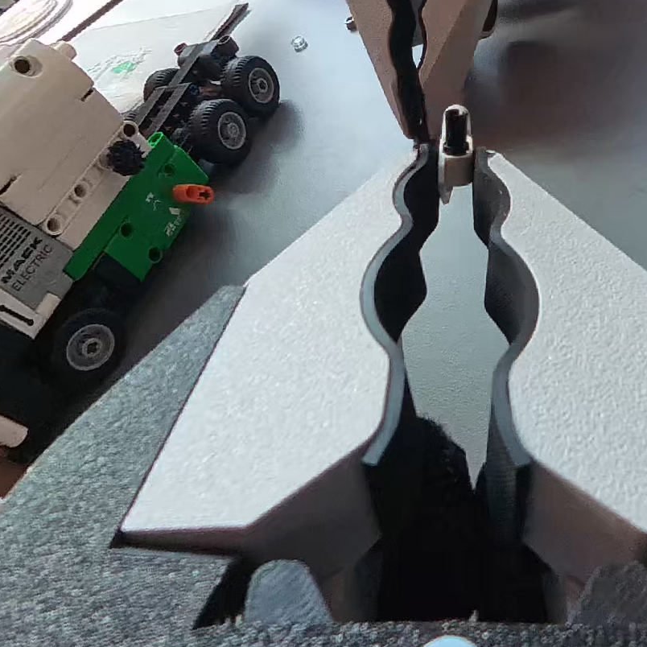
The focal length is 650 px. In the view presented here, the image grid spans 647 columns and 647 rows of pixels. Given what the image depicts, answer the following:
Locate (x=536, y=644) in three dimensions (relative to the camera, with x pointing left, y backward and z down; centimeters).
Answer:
(-1.8, -5.4, 2.5)

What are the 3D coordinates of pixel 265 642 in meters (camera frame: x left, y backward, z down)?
(0.003, -0.058, 0.025)

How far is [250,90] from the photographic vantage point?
1.051 ft

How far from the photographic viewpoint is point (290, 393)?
3.27 inches

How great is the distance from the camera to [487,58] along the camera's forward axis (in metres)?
0.274

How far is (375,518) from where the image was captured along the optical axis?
0.075 meters

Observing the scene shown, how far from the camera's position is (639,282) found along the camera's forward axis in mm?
89

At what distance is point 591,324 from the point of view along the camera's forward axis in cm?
8.4

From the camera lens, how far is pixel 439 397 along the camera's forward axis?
0.197 meters

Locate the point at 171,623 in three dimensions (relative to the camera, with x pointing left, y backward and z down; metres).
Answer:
(0.012, -0.065, 0.025)

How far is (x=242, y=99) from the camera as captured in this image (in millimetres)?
321

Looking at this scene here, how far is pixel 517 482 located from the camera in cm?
7.1
